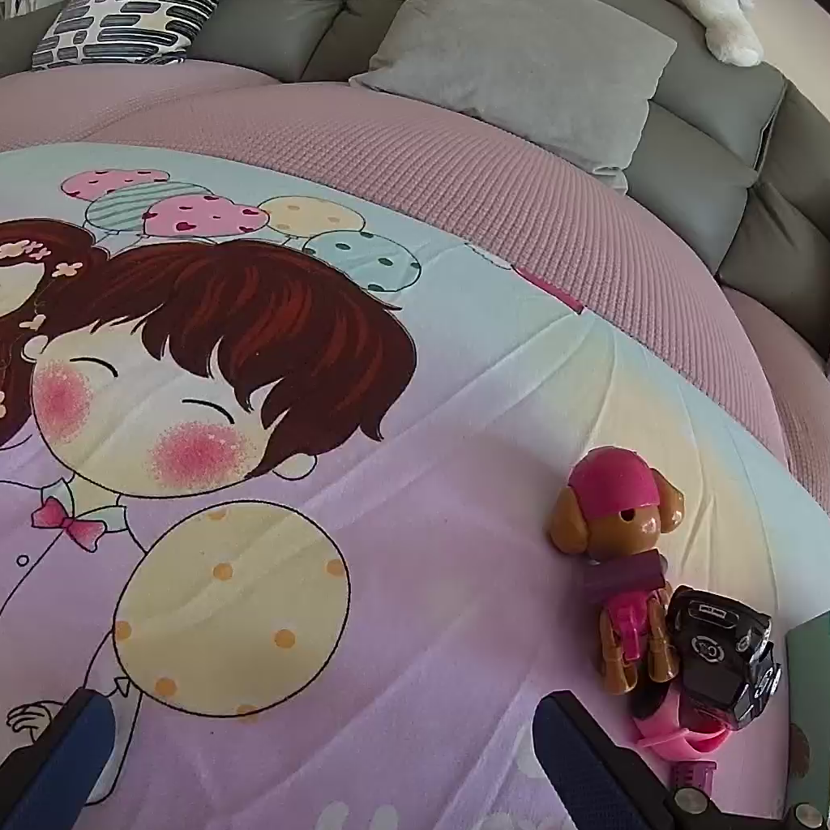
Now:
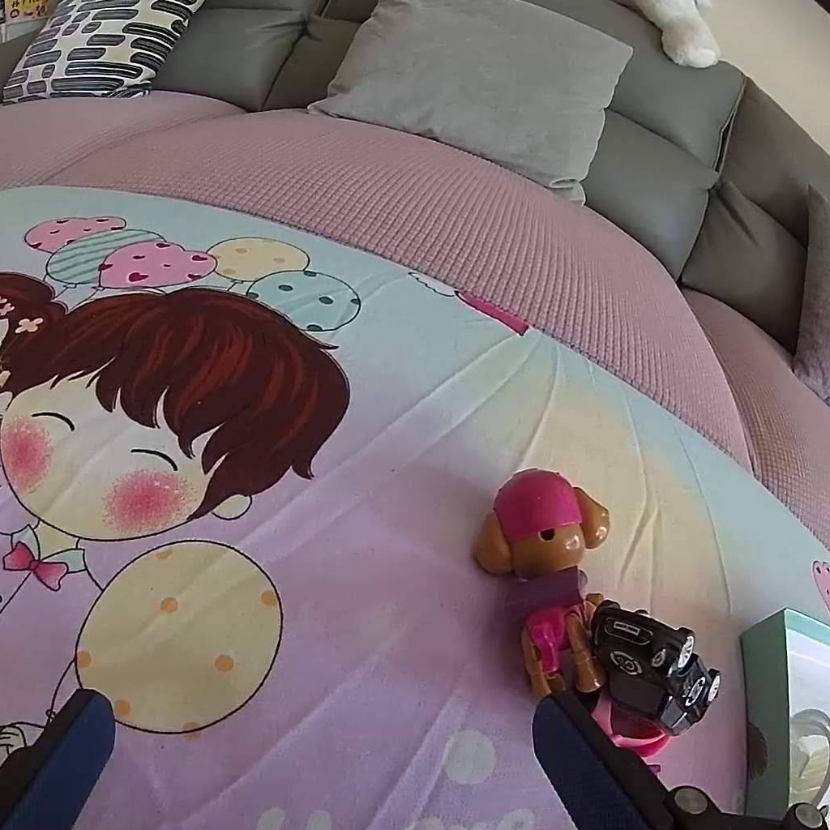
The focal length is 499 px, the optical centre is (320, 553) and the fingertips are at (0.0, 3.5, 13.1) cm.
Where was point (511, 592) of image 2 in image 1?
[586, 574]
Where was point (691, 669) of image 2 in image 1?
[766, 658]
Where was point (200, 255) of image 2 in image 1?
[251, 210]
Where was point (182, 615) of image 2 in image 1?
[237, 583]
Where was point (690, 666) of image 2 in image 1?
[766, 655]
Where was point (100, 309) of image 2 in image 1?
[145, 255]
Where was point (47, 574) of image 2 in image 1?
[82, 533]
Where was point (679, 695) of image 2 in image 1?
[753, 685]
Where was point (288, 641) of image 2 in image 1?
[356, 615]
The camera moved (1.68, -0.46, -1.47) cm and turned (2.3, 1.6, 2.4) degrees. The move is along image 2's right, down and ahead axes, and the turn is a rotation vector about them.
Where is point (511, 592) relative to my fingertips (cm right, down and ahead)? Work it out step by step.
Match in image 1: (586, 574)
Lens distortion: too large to triangulate
Estimated depth ≈ 15.6 cm
Right of the camera ≈ 6.3 cm
Down from the camera ≈ 1.3 cm
Offset = (right, down, depth) - fingertips = (6.3, 1.3, 15.6) - (0.0, 3.5, 13.1) = (6.3, -2.2, 2.5) cm
If I closed now, would that point be between the fingertips? no
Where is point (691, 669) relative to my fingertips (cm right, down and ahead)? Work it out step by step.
Match in image 1: (766, 658)
Lens distortion: too large to triangulate
Estimated depth ≈ 11.6 cm
Right of the camera ≈ 11.1 cm
Down from the camera ≈ 3.5 cm
Offset = (right, down, depth) - fingertips = (11.1, 3.5, 11.6) - (0.0, 3.5, 13.1) = (11.1, 0.0, -1.5) cm
If I closed now, would that point be between the fingertips? no
